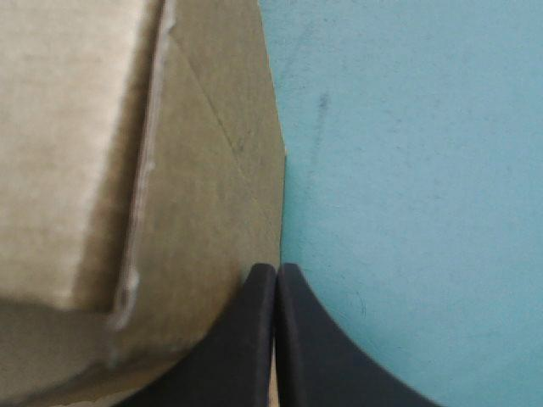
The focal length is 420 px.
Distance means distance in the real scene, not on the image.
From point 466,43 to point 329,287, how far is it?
0.169 m

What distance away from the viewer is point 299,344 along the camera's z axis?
0.257ft

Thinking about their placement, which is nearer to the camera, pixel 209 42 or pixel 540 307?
pixel 209 42

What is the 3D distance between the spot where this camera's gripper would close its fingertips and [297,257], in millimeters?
113

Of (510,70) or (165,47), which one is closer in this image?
(165,47)

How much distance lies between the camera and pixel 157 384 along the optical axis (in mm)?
64

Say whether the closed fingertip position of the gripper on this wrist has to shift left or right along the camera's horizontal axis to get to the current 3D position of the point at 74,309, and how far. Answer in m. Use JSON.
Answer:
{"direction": "left", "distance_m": 0.025}

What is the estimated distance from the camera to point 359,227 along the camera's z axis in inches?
9.25

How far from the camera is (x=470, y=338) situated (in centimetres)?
21.4

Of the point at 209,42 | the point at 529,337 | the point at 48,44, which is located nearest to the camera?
the point at 48,44

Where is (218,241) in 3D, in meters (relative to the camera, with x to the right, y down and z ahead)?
(-0.012, 0.013, 0.095)

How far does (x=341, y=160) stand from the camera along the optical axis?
24.6cm

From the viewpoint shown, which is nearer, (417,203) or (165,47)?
(165,47)

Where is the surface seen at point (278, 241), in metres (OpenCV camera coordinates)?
(0.004, 0.030, 0.216)

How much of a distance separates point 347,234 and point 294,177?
45 mm

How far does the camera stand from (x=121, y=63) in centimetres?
6.2

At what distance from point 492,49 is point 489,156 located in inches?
2.70

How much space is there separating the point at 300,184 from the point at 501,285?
0.118 metres

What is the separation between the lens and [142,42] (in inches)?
2.48

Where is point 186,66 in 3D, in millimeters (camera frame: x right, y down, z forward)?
(-15, -21, 74)

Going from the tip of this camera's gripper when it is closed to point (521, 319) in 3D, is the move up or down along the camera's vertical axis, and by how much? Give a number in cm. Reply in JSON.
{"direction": "down", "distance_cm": 3.6}

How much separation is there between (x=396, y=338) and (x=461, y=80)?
0.503 feet

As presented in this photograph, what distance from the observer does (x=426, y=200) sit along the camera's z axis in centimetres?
23.5

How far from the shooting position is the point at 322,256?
0.233 meters

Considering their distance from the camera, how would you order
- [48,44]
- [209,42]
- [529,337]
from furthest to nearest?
1. [529,337]
2. [209,42]
3. [48,44]

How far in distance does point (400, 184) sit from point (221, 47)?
170mm

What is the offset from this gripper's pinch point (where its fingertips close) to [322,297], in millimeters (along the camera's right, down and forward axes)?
(27, 29, 105)
